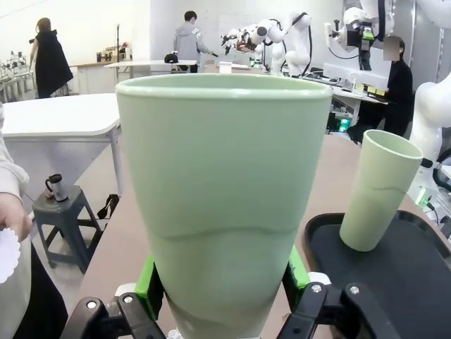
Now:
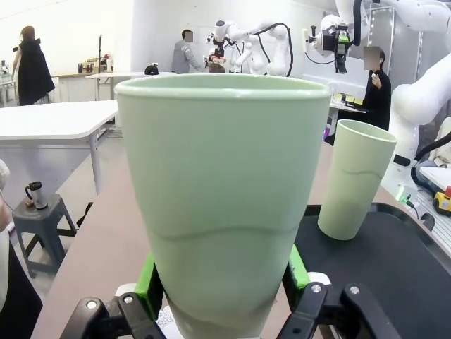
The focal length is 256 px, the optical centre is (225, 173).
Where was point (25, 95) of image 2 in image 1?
[43, 86]
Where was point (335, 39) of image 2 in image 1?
[359, 35]
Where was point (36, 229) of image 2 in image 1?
[57, 222]
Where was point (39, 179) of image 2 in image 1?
[59, 171]
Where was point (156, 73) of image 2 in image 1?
[176, 61]
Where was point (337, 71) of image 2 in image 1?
[361, 68]
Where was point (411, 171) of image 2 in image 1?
[433, 173]
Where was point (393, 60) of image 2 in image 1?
[415, 51]
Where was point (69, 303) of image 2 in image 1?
hidden
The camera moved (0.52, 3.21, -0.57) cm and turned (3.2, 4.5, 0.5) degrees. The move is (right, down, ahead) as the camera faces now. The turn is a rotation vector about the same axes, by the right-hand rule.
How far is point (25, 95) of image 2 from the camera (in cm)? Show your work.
Match in image 1: (43, 86)
Lens distortion: too large to triangulate
Depth ≈ 251.9 cm
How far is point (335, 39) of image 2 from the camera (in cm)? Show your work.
Match in image 1: (359, 35)
Lens distortion: too large to triangulate
Depth ≈ 59.8 cm
